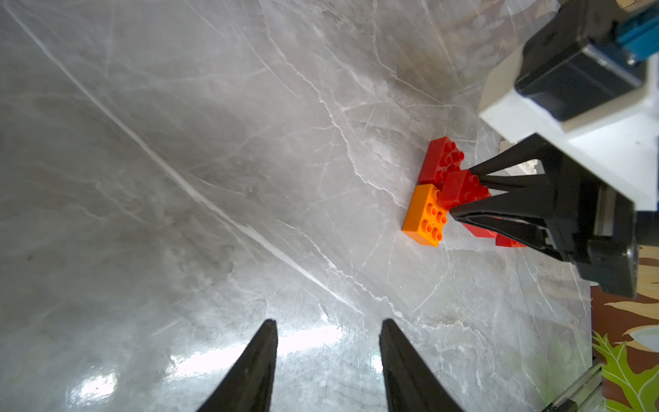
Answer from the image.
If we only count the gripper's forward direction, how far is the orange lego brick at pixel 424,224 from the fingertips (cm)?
Around 11.7 centimetres.

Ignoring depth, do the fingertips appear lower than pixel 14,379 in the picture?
No.

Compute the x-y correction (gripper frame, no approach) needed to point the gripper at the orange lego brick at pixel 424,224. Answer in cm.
Right 8.8 centimetres and down 2.2 centimetres.

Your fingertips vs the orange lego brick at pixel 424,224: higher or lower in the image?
Lower.

